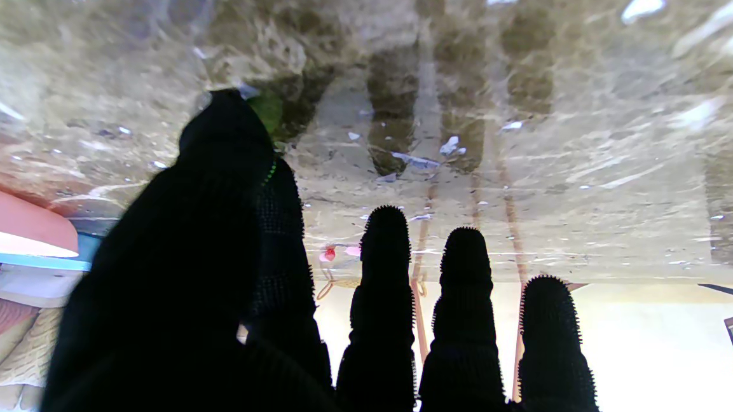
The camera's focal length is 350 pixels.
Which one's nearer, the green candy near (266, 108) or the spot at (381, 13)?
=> The spot at (381, 13), it seems.
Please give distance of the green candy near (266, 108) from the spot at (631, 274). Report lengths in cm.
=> About 40 cm, straight-line.
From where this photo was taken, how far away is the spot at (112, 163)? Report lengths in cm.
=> 14 cm or so.
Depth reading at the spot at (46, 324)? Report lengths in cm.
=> It's 77 cm away.
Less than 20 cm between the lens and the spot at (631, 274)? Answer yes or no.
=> No
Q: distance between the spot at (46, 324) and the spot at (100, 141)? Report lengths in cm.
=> Just about 97 cm.
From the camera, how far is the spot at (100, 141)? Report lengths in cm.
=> Roughly 12 cm from the viewpoint.
